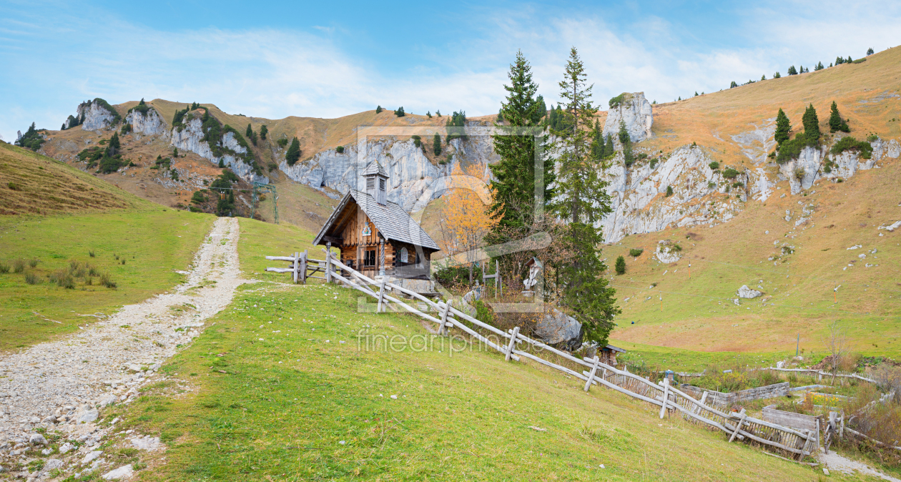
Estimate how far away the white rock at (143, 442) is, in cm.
580.1
